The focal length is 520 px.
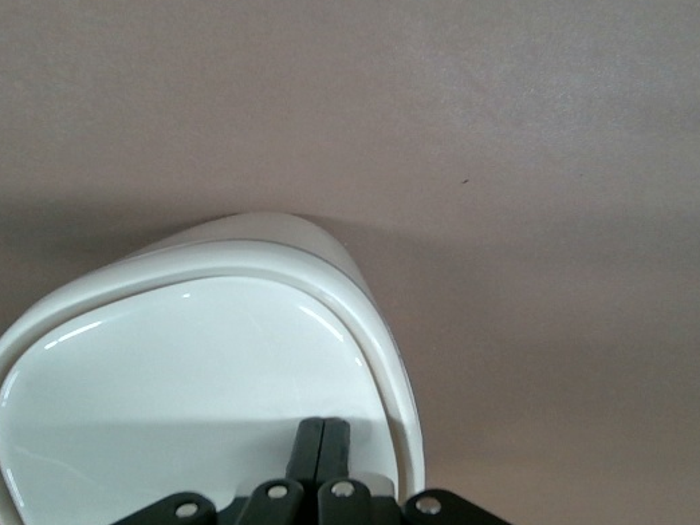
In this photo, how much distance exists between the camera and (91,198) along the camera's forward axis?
0.263 meters

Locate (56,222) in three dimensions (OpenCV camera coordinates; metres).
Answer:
(-0.150, -0.020, 0.265)

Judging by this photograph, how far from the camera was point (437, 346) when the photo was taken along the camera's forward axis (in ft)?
0.955

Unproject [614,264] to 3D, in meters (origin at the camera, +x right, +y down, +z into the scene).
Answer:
(0.148, 0.001, 0.285)

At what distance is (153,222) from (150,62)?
7.9 cm

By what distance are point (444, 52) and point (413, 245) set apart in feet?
0.324

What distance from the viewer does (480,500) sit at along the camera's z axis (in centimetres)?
31.7

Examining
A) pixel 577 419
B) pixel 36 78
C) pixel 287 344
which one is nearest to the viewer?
pixel 287 344

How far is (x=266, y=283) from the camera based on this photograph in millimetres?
142

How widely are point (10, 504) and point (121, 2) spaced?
0.702ft

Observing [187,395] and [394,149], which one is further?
[394,149]

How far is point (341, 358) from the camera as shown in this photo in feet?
0.486

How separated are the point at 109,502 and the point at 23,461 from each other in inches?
1.07

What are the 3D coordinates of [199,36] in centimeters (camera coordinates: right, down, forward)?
(-7.2, -10.9, 24.8)

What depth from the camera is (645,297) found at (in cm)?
29.0

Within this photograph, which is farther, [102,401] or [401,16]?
[401,16]

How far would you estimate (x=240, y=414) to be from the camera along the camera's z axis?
151 millimetres

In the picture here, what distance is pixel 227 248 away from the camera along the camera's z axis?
0.482 ft

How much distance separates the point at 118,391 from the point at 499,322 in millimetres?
207

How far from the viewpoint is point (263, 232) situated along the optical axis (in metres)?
0.226

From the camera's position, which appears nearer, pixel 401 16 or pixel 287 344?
pixel 287 344

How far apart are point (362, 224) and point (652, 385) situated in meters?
0.200

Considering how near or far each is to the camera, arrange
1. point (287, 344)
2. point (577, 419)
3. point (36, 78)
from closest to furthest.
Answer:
point (287, 344), point (36, 78), point (577, 419)
